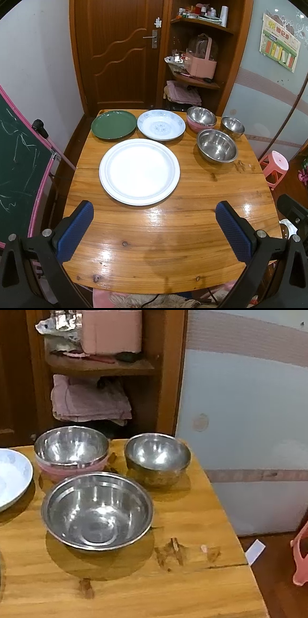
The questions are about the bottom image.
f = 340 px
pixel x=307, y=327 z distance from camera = 91.3 cm
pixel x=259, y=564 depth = 134.4 cm
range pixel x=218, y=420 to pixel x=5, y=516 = 74.9 cm
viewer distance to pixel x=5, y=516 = 47.5 cm
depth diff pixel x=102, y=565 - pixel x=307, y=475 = -87.9 cm
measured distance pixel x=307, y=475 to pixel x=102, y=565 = 114.3 cm
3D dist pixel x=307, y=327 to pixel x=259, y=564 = 94.3 cm
